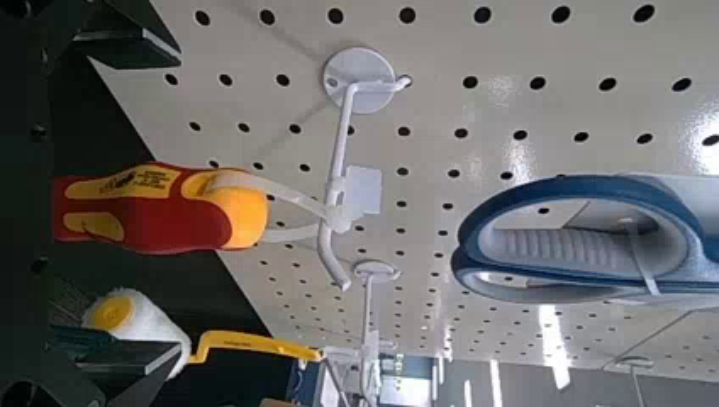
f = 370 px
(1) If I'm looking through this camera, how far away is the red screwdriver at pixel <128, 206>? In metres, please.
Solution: 0.112 metres.
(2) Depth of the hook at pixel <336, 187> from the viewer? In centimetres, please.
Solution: 12.6 centimetres.
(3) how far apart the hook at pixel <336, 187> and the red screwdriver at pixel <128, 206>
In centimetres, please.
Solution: 6.5 centimetres.
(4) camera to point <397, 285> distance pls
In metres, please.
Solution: 0.319 metres.
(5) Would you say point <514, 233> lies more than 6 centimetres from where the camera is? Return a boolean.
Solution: True
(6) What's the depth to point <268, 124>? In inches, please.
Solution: 7.7 inches.
